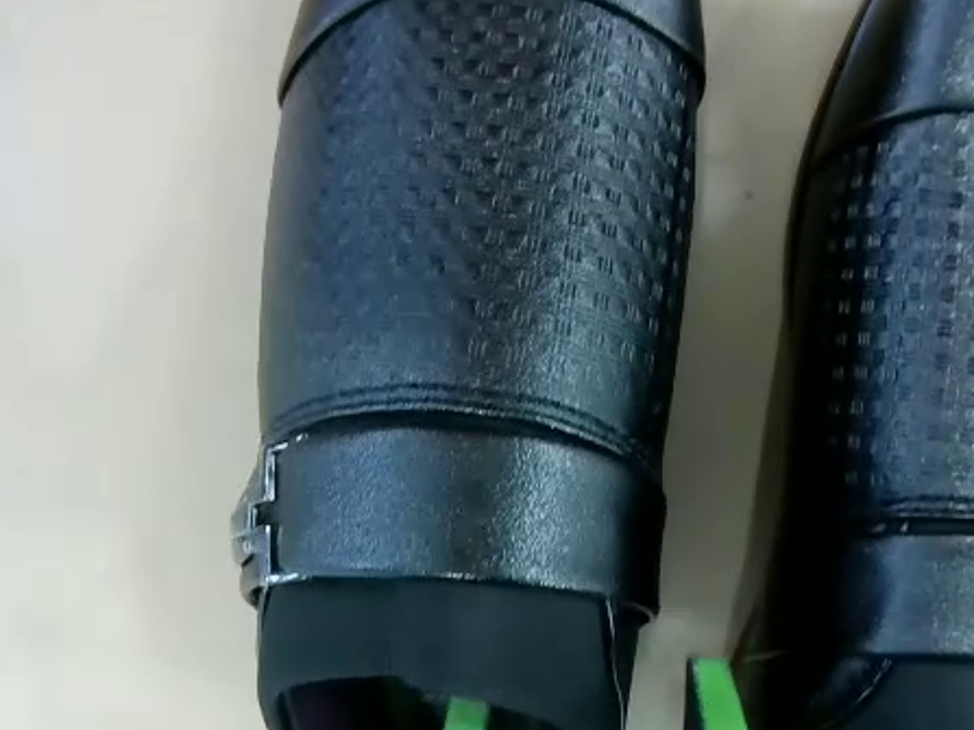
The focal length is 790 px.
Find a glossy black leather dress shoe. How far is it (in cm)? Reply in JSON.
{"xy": [482, 221], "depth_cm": 11.6}
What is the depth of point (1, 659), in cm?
24.6
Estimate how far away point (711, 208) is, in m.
0.174
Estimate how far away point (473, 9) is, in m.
0.114
